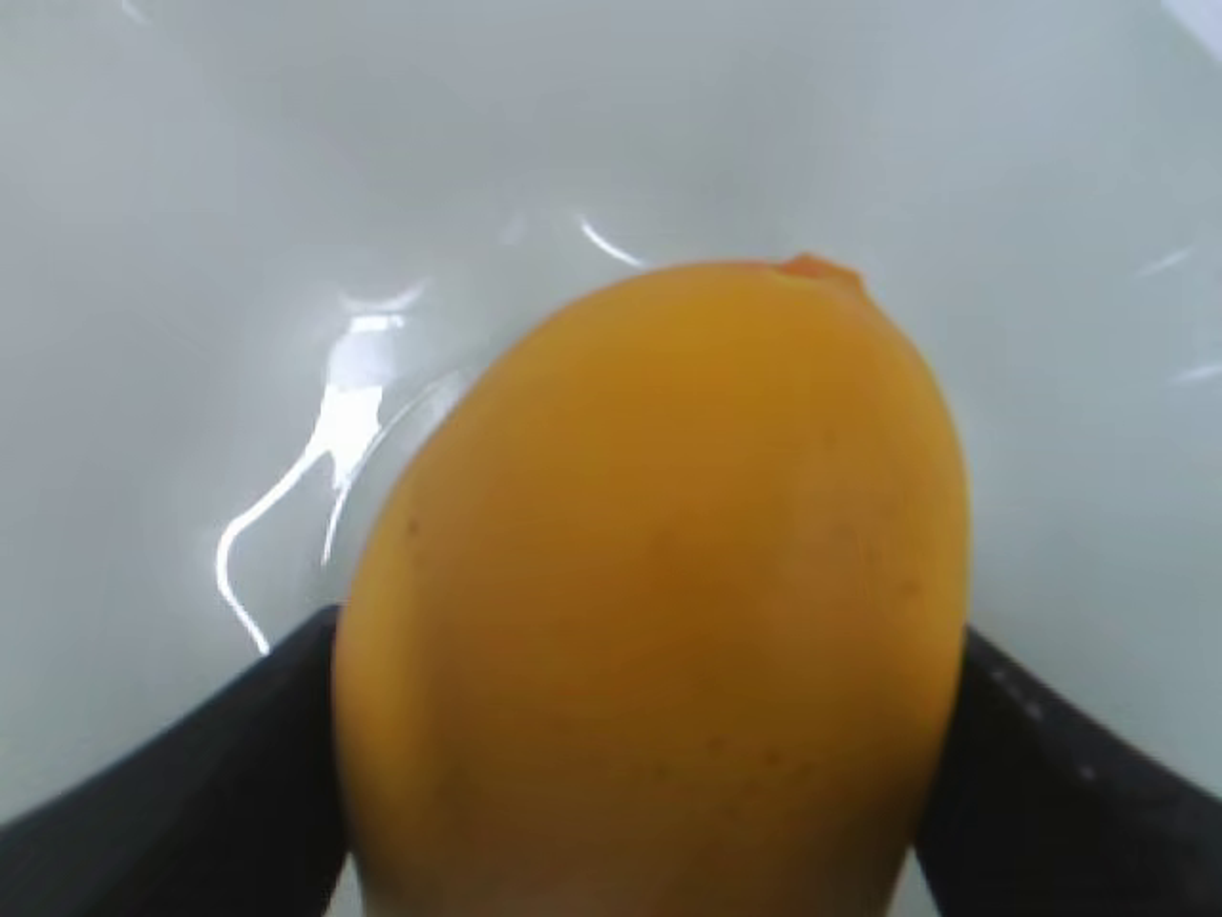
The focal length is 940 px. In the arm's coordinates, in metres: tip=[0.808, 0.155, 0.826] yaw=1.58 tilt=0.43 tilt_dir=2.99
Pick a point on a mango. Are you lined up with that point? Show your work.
Mango: at (661, 593)
Spot straight below the gripper: (632, 701)
Gap right in the picture ≈ -0.001 m
Gap up in the picture ≈ 0.018 m
Picture right, in the arm's axes = (cos(yaw), sin(yaw)) = (cos(1.58), sin(1.58)) = (-0.009, 1.000)
Picture up, in the arm's axes = (-sin(yaw), cos(yaw)) = (-1.000, -0.009)
Move = gap right × picture right + gap up × picture up = -0.001 × (-0.009, 1.000) + 0.018 × (-1.000, -0.009) = (-0.018, -0.001) m
Target = tip + move = (0.808, 0.155) + (-0.018, -0.001) = (0.790, 0.154) m
Length of the move = √((-0.018)² + (-0.001)²) = 0.018 m
Lined up (within 0.02 m)? 0.018 < 0.02, so yes
